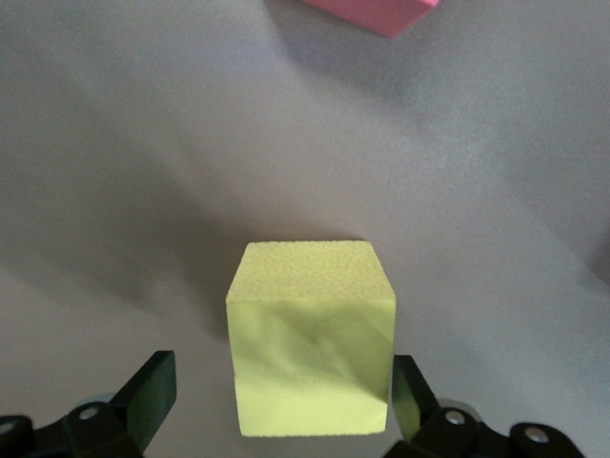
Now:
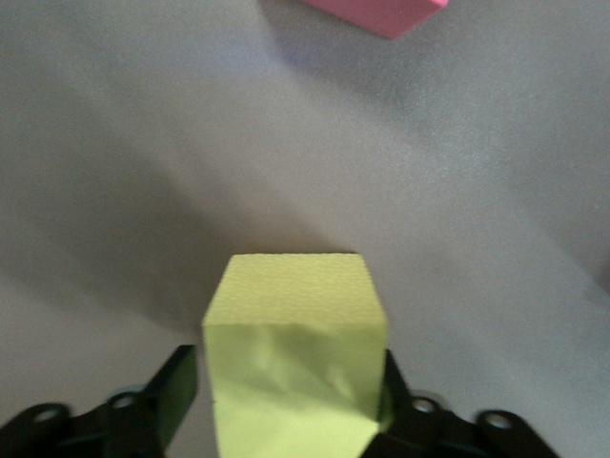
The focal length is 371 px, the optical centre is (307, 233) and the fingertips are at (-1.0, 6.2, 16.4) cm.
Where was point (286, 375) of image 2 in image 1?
[301, 350]
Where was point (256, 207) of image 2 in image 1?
[264, 198]
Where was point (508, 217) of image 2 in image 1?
[503, 206]
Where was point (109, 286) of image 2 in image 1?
[114, 277]
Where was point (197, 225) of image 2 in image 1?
[206, 217]
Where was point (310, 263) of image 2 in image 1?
[321, 249]
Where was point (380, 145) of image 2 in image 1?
[381, 138]
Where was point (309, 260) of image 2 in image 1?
[320, 247]
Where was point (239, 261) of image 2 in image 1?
[255, 248]
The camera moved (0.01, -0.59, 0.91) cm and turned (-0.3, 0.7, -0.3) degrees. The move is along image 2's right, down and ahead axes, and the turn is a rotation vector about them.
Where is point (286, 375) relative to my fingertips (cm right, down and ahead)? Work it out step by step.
In image 1: (301, 350)
Lens distortion: small
Corrected for the turn = (301, 350) rotated by (0.3, -0.7, 0.3) degrees = (296, 348)
Shift in y = 348 - 375 = -27 px
Pixels from centre = 348 - 233 = 115 px
Depth = (focal length * move down - pixels from centre * move ahead) / shift = (371 * (-0.59) - 115 * 0.91) / (-27) = (-218.89 - 104.65) / (-27) = -323.54 / (-27) = 12.0 cm
Right of the camera = (x - centre x) * depth / focal length = (286 - 307) * 12.0 / 371 = -0.7 cm
Down from the camera = (y - centre y) * depth / focal length = (375 - 233) * 12.0 / 371 = 4.6 cm
From the fingertips = (right, down, depth) - fingertips = (-0.7, 4.6, 12.0) - (-1.0, 6.2, 16.4) = (0.3, -1.6, -4.4) cm
Would closing now pinch that exact spot? no
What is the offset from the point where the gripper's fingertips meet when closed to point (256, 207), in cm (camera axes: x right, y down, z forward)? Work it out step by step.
In image 1: (264, 198)
Lens distortion: small
Corrected for the turn = (264, 198) rotated by (0.3, -0.7, 0.3) degrees = (260, 196)
Shift in y = 196 - 207 = -11 px
Pixels from centre = 196 - 233 = -37 px
Depth = (focal length * move down - pixels from centre * move ahead) / shift = (371 * (-0.59) - (-37) * 0.91) / (-11) = (-218.89 - (-33.67)) / (-11) = -185.22 / (-11) = 16.8 cm
Right of the camera = (x - centre x) * depth / focal length = (256 - 307) * 16.8 / 371 = -2.3 cm
Down from the camera = (y - centre y) * depth / focal length = (207 - 233) * 16.8 / 371 = -1.2 cm
From the fingertips = (right, down, depth) - fingertips = (-2.3, -1.2, 16.8) - (-1.0, 6.2, 16.4) = (-1.3, -7.4, 0.4) cm
Would closing now pinch that exact spot? no
